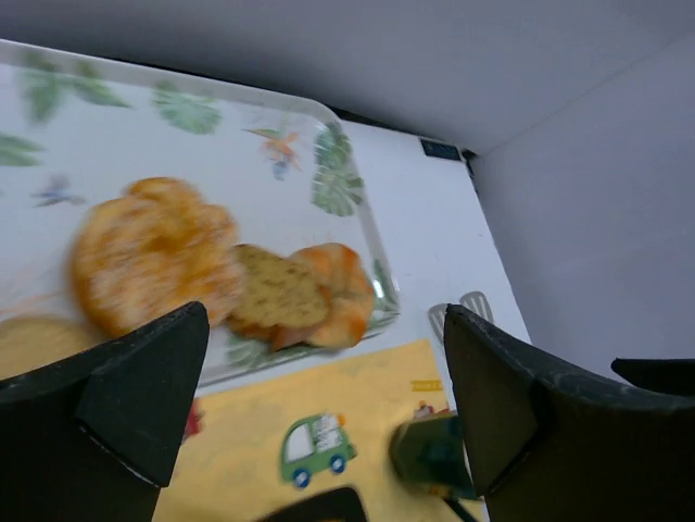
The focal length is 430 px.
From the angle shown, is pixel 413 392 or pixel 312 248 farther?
pixel 413 392

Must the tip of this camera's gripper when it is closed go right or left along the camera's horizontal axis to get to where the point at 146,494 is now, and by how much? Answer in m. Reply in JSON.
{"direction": "left", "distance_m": 0.042}

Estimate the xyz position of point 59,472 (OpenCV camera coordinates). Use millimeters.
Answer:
(-47, 35, 71)

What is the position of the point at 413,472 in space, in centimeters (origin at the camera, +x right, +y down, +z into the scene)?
(7.4, 20.7, 42.3)

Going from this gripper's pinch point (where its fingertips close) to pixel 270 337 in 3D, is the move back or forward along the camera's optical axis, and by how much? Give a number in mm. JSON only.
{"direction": "forward", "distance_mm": 235}

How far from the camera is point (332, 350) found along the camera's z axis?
1.498 feet

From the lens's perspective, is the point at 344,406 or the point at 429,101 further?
the point at 429,101

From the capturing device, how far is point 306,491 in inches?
15.14

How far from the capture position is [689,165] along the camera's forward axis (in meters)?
0.579

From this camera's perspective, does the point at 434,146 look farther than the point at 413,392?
Yes

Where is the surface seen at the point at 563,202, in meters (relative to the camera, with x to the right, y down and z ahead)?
(0.375, -0.104, 0.710)

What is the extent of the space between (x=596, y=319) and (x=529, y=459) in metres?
0.705

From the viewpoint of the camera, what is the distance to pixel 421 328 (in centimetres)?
55.3

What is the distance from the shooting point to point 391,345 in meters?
0.510

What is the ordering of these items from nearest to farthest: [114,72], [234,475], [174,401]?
1. [174,401]
2. [234,475]
3. [114,72]

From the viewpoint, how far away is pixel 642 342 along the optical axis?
2.069 feet

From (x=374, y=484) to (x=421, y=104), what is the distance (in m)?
0.513

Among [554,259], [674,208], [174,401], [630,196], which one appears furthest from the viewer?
[554,259]

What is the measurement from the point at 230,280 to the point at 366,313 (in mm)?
166

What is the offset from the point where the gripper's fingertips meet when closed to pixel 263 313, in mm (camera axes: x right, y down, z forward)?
(-61, 26, 225)

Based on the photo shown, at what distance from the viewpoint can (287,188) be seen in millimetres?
487

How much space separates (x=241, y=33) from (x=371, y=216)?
25.4 cm

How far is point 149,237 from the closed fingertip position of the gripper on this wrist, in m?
0.193

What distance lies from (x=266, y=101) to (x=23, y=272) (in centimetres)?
32.0

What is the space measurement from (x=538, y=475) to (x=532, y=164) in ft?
2.505

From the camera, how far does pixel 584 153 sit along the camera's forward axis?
67.9cm

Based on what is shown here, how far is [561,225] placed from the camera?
713 millimetres
